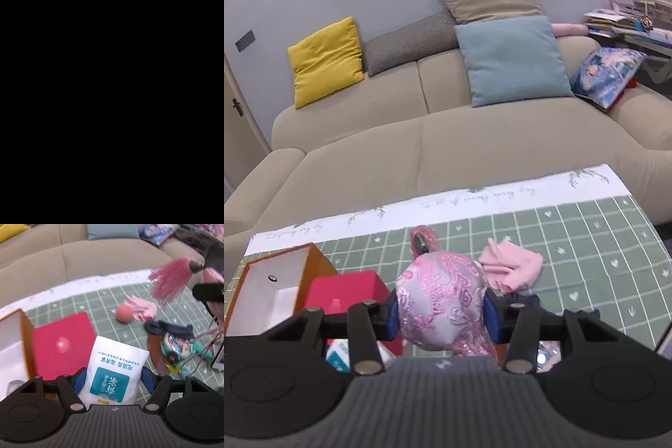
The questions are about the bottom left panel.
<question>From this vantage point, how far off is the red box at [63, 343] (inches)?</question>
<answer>8.7</answer>
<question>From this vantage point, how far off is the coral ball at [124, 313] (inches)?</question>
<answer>14.8</answer>
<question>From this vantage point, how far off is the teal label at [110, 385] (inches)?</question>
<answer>5.2</answer>
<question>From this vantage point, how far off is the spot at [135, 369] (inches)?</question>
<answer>5.3</answer>
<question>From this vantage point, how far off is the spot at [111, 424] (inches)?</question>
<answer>1.9</answer>
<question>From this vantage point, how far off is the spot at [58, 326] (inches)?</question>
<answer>9.4</answer>
